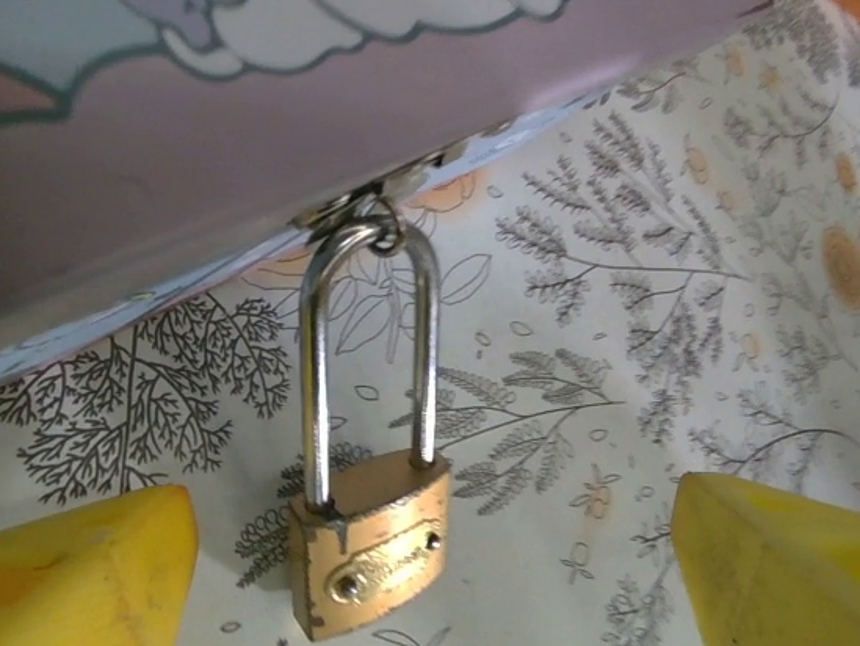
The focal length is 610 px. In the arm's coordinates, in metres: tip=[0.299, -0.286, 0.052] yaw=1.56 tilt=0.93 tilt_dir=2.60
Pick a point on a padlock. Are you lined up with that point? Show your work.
Padlock: pixel (368, 560)
Going straight down, the gripper lands at: (392, 507)
Error right in the picture ~ -0.002 m
Error up in the picture ~ -0.008 m
Picture right, in the arm's axes = (cos(yaw), sin(yaw)) = (cos(1.56), sin(1.56)) = (0.011, 1.000)
Picture up, in the arm's axes = (-sin(yaw), cos(yaw)) = (-1.000, 0.011)
Move = error right * picture right + error up * picture up = -0.002 * (0.011, 1.000) + (-0.008) * (-1.000, 0.011) = (0.008, -0.002) m
Target = tip + move = (0.299, -0.286) + (0.008, -0.002) = (0.307, -0.288) m
Length of the move = sqrt(0.008**2 + (-0.002)**2) = 0.008 m
Lined up (within 0.02 m)? 0.008 < 0.02, so yes
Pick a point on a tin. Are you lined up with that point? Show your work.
Tin: pixel (229, 96)
Going straight down, the gripper lands at: (392, 507)
Error right in the picture ~ -0.045 m
Error up in the picture ~ 0.033 m
Picture right, in the arm's axes = (cos(yaw), sin(yaw)) = (cos(1.56), sin(1.56)) = (0.011, 1.000)
Picture up, in the arm's axes = (-sin(yaw), cos(yaw)) = (-1.000, 0.011)
Move = error right * picture right + error up * picture up = -0.045 * (0.011, 1.000) + 0.033 * (-1.000, 0.011) = (-0.033, -0.045) m
Target = tip + move = (0.299, -0.286) + (-0.033, -0.045) = (0.266, -0.331) m
Length of the move = sqrt((-0.033)**2 + (-0.045)**2) = 0.056 m
Lined up (within 0.02 m)? 0.056 >= 0.02, so no
